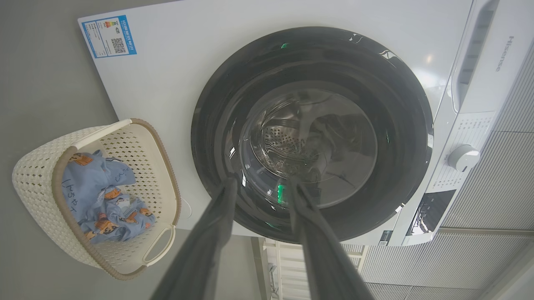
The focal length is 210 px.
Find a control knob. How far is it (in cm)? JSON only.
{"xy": [462, 157], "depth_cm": 39.9}
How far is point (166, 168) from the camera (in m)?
0.504
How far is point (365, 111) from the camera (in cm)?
38.6
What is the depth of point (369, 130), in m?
0.412
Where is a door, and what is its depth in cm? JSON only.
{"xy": [217, 104], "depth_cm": 39.0}
